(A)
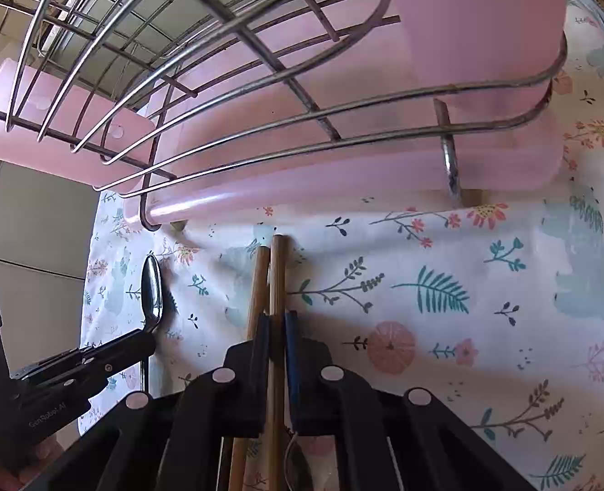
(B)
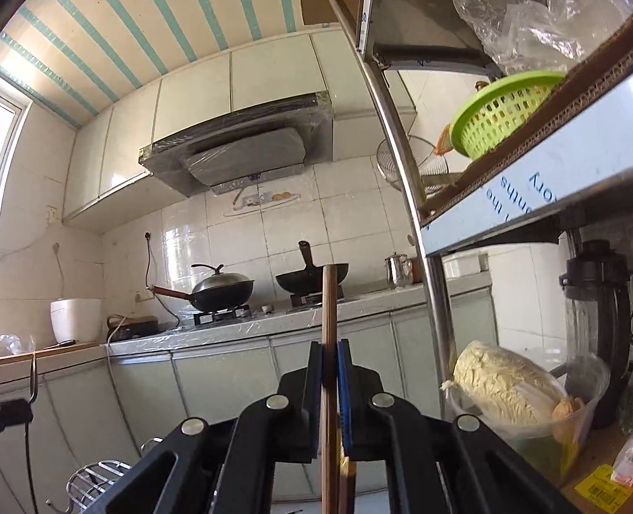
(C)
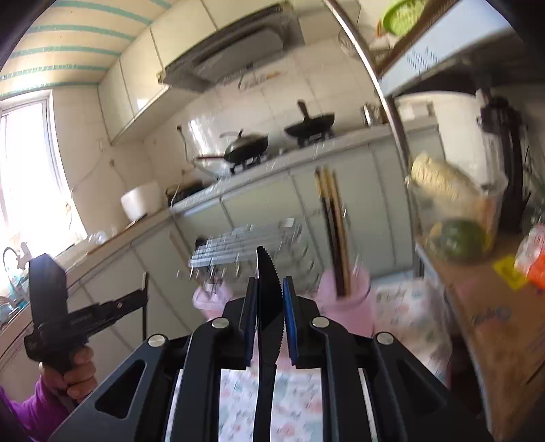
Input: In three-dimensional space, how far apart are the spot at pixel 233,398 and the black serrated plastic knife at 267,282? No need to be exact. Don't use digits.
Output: thirty-one centimetres
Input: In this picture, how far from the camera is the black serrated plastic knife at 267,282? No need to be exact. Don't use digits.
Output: eleven centimetres
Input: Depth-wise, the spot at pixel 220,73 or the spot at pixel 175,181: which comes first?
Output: the spot at pixel 220,73
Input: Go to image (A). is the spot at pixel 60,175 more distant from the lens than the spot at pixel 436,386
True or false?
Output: true
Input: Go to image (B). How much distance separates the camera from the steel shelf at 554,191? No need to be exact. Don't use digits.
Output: twelve centimetres
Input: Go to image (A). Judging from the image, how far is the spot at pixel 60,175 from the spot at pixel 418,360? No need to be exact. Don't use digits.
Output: twenty-three centimetres
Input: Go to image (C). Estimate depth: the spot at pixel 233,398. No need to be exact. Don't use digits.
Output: twenty-seven centimetres
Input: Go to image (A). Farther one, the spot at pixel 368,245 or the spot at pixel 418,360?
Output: the spot at pixel 368,245
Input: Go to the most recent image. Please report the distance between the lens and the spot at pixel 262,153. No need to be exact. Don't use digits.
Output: one hundred twenty-six centimetres
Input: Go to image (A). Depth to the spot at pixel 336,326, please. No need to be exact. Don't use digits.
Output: twelve centimetres
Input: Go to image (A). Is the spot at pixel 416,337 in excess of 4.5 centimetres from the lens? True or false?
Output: true
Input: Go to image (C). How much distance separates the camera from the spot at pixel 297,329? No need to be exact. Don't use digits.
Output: eight centimetres
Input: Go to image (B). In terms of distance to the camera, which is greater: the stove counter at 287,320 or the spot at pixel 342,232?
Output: the spot at pixel 342,232
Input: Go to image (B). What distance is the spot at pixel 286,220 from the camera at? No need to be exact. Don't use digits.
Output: one hundred forty-eight centimetres
